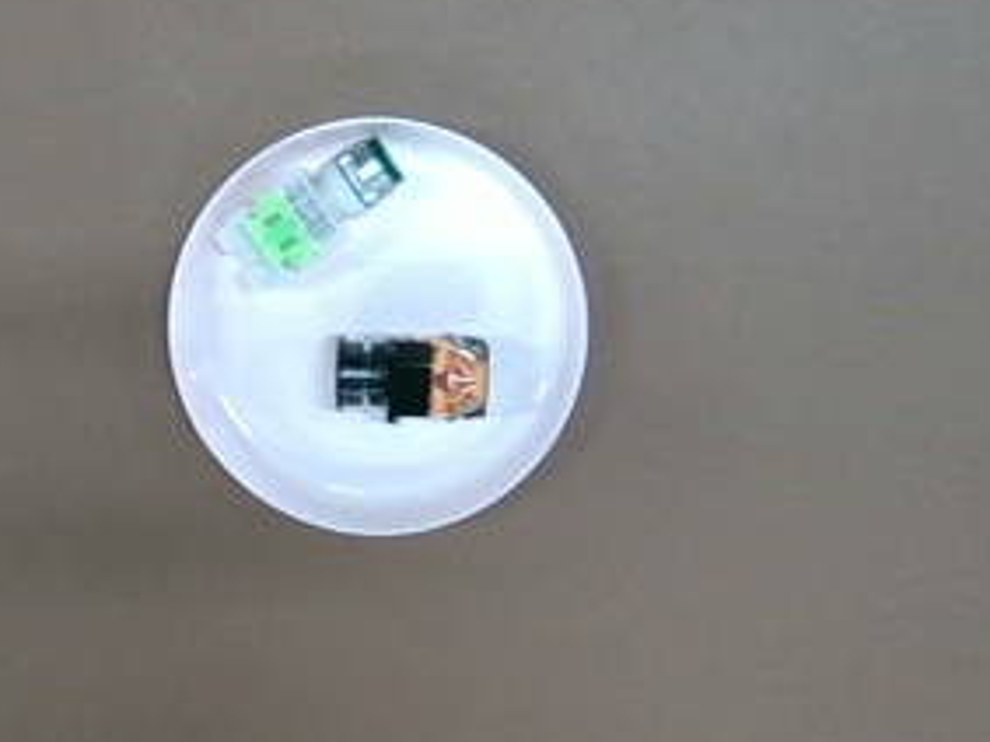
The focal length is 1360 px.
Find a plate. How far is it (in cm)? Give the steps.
Pixel: (460, 257)
Edge pixels: (169, 327), (585, 327)
Size in pixels = 585 - 169 = 416 px
Actual size ~ 18.5 cm
Depth = focal length * actual size / size in pixels = 1360 * 18.5 / 416 = 60.5 cm
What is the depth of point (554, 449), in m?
0.622
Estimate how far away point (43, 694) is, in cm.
66.7
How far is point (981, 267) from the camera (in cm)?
58.9
